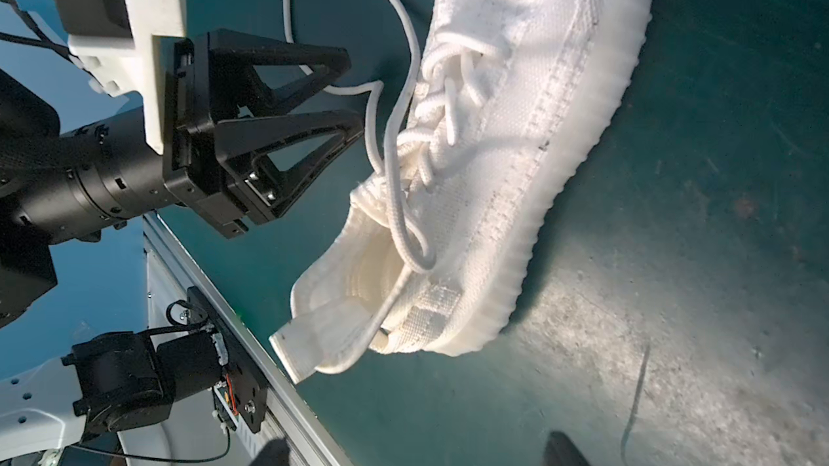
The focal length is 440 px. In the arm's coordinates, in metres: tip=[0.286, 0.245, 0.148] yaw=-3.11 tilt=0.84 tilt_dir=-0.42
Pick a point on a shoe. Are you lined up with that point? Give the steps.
Shoe: at (519, 79)
Where the gripper would land if it went straight down: (628, 300)
Gap right in the image: about -0.034 m
Gap up in the image: about 0.087 m
Image right, in the arm's axes = (cos(yaw), sin(yaw)) = (cos(-3.11), sin(-3.11)) = (-1.000, -0.032)
Image up, in the arm's axes = (-sin(yaw), cos(yaw)) = (0.032, -1.000)
Move = gap right * image right + gap up * image up = -0.034 * (-1.000, -0.032) + 0.087 * (0.032, -1.000) = (0.037, -0.086) m
Goal = tip + move = (0.286, 0.245) + (0.037, -0.086) = (0.323, 0.159) m
Distance to move = sqrt(0.037^2 + (-0.086)^2) = 0.094 m
Lined up (within 0.02 m)? 0.094 >= 0.02, so no
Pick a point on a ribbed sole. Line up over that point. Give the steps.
Ribbed sole: at (624, 16)
Where the gripper would land if it went straight down: (628, 300)
Gap right in the image: about -0.002 m
Gap up in the image: about 0.106 m
Image right, in the arm's axes = (cos(yaw), sin(yaw)) = (cos(-3.11), sin(-3.11)) = (-1.000, -0.032)
Image up, in the arm's axes = (-sin(yaw), cos(yaw)) = (0.032, -1.000)
Move = gap right * image right + gap up * image up = -0.002 * (-1.000, -0.032) + 0.106 * (0.032, -1.000) = (0.005, -0.106) m
Goal = tip + move = (0.286, 0.245) + (0.005, -0.106) = (0.291, 0.139) m
Distance to move = sqrt(0.005^2 + (-0.106)^2) = 0.106 m
Lined up to begin with (within 0.02 m)? 0.106 >= 0.02, so no
